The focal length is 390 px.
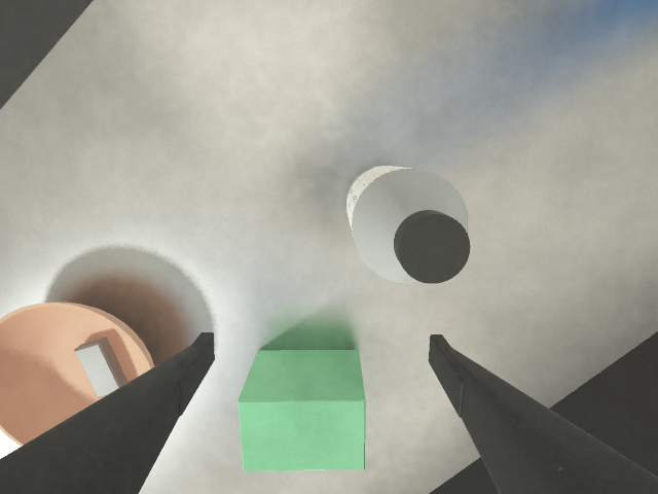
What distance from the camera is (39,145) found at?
1.025 feet

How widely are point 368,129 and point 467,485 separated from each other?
0.656m

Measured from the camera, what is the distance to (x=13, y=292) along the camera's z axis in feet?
1.119

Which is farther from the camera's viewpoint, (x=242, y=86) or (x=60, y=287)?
(x=60, y=287)

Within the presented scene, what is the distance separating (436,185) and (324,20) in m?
0.178

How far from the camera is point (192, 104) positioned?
30.4 centimetres

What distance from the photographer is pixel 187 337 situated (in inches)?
13.75

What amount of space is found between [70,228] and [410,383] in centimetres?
32.8

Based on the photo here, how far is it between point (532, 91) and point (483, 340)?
21.0cm

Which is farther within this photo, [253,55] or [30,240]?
[30,240]

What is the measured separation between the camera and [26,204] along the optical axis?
323mm

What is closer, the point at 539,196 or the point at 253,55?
the point at 253,55

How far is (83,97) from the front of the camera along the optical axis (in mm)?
304

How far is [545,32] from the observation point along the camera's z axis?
11.41 inches

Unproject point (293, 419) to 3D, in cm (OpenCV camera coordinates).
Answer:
(-2.6, 12.5, 28.0)

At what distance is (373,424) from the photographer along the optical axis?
368 millimetres

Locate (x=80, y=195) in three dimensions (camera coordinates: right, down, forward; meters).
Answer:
(-0.206, -0.043, 0.321)
